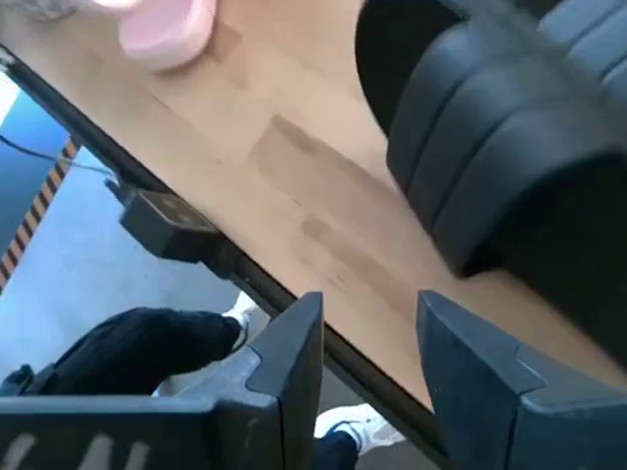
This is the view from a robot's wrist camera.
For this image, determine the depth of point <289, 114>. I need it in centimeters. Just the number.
30.8
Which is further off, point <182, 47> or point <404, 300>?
point <182, 47>
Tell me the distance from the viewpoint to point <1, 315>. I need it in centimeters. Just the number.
166.8
